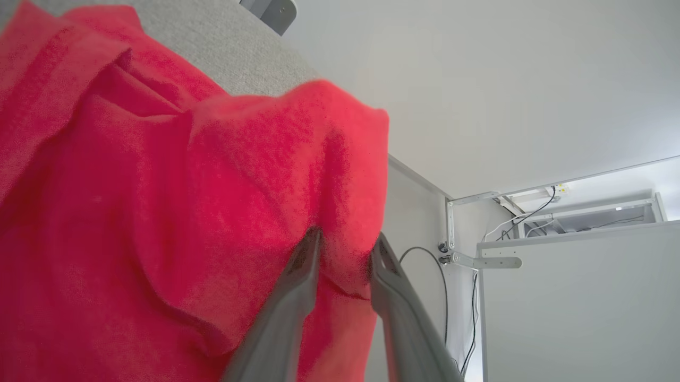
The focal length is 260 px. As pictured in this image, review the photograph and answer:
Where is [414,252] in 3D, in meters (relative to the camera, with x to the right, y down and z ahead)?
(0.203, 0.167, 0.706)

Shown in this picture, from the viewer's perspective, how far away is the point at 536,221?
100.8 cm

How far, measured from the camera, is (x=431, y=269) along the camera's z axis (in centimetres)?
71.8

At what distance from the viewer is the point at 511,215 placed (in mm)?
1029

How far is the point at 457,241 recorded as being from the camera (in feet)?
2.418

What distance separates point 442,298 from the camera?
29.26 inches

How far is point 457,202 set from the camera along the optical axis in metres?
0.756

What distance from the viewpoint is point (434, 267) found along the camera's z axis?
715 millimetres

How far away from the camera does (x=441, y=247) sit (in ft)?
2.329

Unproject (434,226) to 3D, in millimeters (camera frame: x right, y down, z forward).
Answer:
(267, 101, 736)

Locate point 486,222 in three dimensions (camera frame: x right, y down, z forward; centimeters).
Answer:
(50.4, 10.8, 89.0)

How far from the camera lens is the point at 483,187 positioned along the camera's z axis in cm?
72.2
